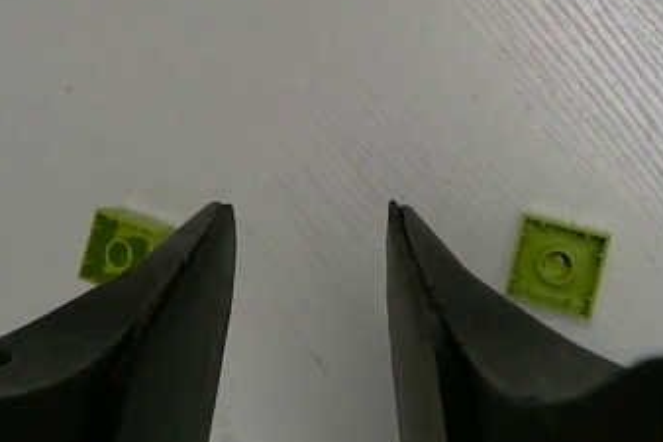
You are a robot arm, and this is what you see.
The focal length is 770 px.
- Splitting the photo down the middle, which half would be safe to throw away if the small lime brick seen at (x=558, y=264) is needed, left or right?
- left
- For the small lime brick seen at (x=558, y=264) to come early in a sideways sweep across the picture, which side should the sweep start on, right or left?
- right
